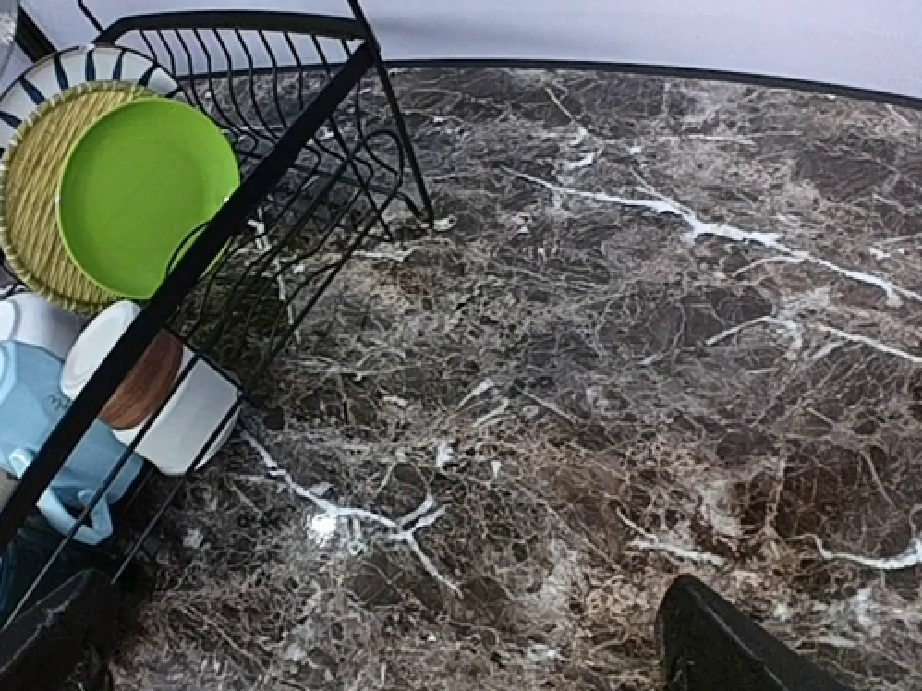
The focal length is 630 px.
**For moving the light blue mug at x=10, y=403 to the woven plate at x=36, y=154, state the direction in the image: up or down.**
up

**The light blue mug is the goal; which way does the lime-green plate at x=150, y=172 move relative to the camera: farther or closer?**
closer

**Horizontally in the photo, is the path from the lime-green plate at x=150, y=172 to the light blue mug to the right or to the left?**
left

